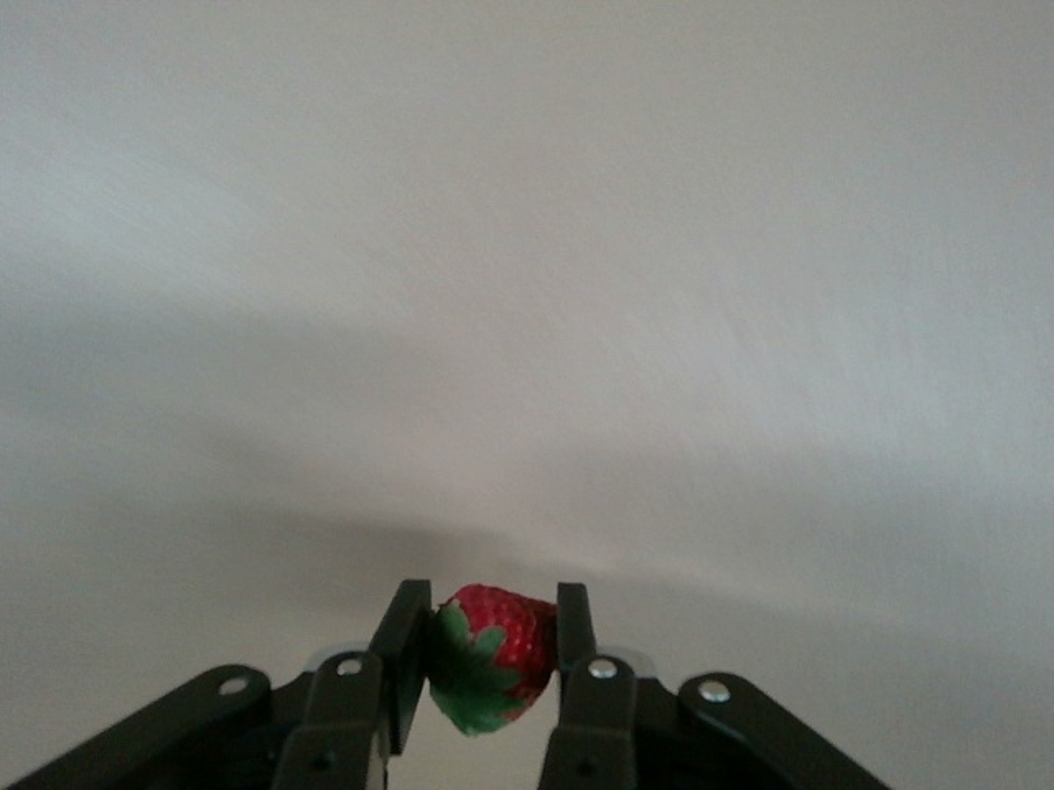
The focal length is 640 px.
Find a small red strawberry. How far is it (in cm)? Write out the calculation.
Location: (496, 657)
Opposite edges: (492, 586), (492, 731)
Span in pixels = 731 - 586 = 145 px
Actual span ≈ 3.1 cm
Depth = focal length × actual span / span in pixels = 640 × 3.1 / 145 = 13.7 cm
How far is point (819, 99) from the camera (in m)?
0.203
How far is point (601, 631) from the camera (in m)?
0.212
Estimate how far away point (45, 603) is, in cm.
20.2
